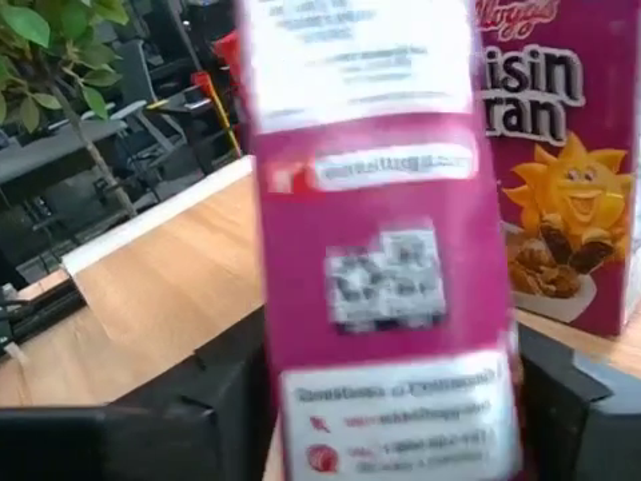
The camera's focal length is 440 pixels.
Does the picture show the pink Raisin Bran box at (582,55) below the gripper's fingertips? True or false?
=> False.
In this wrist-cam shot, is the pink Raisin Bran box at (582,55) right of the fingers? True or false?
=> True
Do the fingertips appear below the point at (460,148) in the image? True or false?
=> True.
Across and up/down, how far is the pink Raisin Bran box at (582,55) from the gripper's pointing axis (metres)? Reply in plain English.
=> In gripper coordinates, pointing the fingers straight at the pink Raisin Bran box at (582,55) calls for a shift of 0.051 m right and 0.061 m up.
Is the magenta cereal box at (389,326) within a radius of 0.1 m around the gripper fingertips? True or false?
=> True
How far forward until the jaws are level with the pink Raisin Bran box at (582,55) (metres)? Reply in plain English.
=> Along the gripper's pointing direction, the pink Raisin Bran box at (582,55) lies ahead of the fingertips by 0.021 m.
